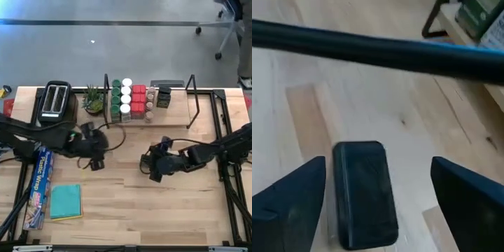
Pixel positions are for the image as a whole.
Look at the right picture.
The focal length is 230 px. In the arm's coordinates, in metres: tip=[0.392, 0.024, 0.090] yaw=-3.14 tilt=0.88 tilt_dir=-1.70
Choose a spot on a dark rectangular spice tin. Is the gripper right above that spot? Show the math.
Dark rectangular spice tin: at (365, 192)
Where the gripper would land: (372, 177)
Error right in the picture: about -0.003 m
Error up in the picture: about -0.009 m
Picture right, in the arm's axes = (cos(yaw), sin(yaw)) = (cos(-3.14), sin(-3.14)) = (-1.000, -0.002)
Picture up, in the arm's axes = (-sin(yaw), cos(yaw)) = (0.002, -1.000)
Move = error right * picture right + error up * picture up = -0.003 * (-1.000, -0.002) + (-0.009) * (0.002, -1.000) = (0.003, 0.009) m
Target = tip + move = (0.392, 0.024) + (0.003, 0.009) = (0.395, 0.033) m
Distance to move = sqrt(0.003^2 + 0.009^2) = 0.009 m
Lined up (within 0.02 m)? 0.009 < 0.02, so yes
